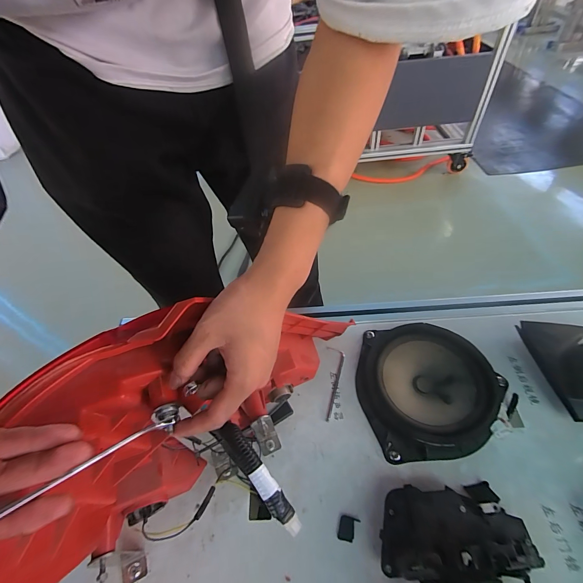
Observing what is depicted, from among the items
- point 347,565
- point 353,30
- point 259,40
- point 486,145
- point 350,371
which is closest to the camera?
point 353,30

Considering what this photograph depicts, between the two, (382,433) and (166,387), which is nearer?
(166,387)

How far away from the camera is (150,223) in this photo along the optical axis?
0.416m

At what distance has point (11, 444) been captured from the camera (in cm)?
17.7

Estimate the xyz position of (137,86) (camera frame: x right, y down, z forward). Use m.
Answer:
(-0.160, -0.213, 0.326)

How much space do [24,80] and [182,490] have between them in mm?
443

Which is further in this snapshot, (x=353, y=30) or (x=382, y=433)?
(x=382, y=433)

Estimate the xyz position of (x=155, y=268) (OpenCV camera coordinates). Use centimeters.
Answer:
(-19.3, -3.3, 44.7)

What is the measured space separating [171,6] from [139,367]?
1.108 feet

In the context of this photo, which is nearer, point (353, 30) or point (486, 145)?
point (353, 30)

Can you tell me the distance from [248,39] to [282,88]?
0.241ft

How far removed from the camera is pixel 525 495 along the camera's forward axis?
1.194ft

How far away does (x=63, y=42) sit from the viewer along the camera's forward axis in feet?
0.943

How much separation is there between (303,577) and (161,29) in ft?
1.852

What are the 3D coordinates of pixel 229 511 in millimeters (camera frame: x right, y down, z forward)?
(-71, 251, 359)

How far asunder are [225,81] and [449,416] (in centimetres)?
48.3

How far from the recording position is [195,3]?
0.308 metres

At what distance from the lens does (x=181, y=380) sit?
0.249 m

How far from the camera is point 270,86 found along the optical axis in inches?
15.63

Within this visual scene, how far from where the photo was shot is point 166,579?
326 mm

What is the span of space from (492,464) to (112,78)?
1.980 ft

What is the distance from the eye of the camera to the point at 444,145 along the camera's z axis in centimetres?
155.9

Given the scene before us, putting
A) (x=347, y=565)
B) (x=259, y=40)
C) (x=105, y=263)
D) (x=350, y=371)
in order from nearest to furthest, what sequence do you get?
(x=347, y=565) → (x=259, y=40) → (x=350, y=371) → (x=105, y=263)
